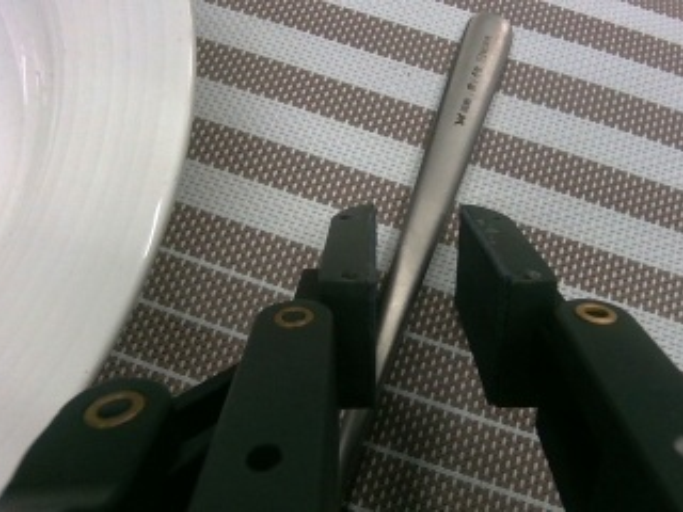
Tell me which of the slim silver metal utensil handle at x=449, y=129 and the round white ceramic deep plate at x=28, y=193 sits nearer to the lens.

round white ceramic deep plate

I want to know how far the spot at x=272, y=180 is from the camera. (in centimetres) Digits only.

11.8

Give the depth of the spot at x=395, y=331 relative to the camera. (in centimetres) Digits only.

10.4

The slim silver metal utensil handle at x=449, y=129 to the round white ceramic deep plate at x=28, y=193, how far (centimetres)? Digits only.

9.1

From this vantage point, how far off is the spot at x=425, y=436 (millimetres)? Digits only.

101

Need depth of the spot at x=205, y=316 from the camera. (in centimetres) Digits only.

11.0

